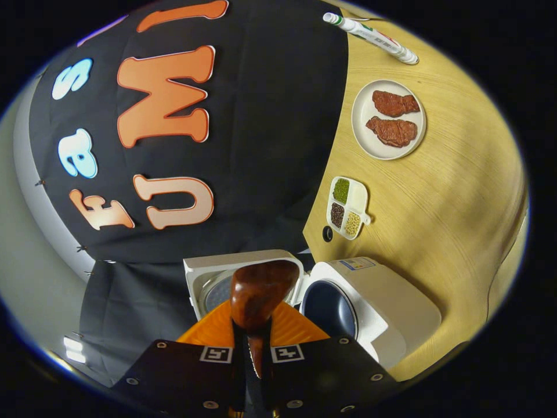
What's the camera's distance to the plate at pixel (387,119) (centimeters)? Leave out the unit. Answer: 32.8
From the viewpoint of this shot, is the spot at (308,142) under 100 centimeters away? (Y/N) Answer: Y
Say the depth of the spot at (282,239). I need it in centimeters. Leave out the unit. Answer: 103.3
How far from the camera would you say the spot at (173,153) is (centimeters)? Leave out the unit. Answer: 55.9
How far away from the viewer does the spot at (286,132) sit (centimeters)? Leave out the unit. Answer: 61.6
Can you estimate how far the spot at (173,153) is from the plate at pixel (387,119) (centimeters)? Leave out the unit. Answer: 66.6
